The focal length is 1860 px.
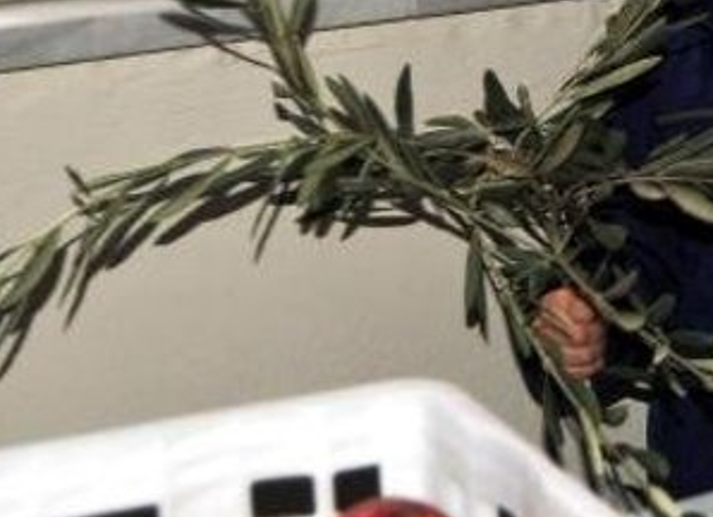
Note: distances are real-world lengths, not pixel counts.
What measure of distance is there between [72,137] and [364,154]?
0.42 metres

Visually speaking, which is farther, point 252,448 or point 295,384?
point 295,384

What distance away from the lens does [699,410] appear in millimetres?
1568

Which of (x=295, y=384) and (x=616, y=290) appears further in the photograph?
(x=295, y=384)

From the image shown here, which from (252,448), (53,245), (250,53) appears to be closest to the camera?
(252,448)

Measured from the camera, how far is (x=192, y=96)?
152 cm

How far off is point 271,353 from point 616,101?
36 cm

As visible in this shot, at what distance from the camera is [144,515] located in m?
1.01

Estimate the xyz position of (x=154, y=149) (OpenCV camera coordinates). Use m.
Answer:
(-0.16, -0.09, 1.51)

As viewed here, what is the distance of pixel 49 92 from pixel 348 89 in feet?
1.50

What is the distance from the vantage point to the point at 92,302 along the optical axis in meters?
1.51

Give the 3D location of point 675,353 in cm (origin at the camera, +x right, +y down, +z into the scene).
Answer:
(18, 5, 106)

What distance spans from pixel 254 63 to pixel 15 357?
0.30m

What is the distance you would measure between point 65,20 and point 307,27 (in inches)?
9.3

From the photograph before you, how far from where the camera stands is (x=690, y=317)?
5.04 feet

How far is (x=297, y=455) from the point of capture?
35.0 inches

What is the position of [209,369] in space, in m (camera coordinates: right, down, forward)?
(-0.12, 0.09, 1.58)

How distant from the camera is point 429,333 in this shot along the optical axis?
1664mm

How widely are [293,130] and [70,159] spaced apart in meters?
0.19

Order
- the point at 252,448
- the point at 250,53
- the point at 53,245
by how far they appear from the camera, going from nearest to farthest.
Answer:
the point at 252,448 → the point at 53,245 → the point at 250,53

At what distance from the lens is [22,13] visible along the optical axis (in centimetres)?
149

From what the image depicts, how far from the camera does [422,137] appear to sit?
1192 mm
